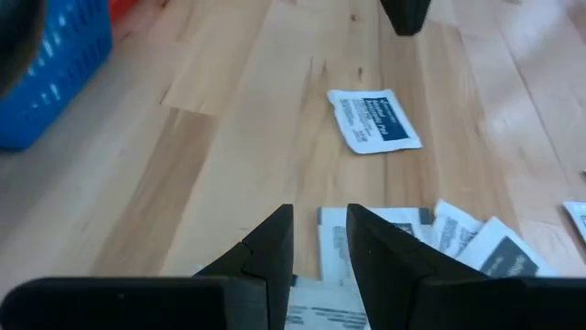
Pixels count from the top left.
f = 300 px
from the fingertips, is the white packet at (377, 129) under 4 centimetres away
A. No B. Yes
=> A
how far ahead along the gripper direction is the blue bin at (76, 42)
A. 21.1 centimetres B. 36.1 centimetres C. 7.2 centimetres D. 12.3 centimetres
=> C
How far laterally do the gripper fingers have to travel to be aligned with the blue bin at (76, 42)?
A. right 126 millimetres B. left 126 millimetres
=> B
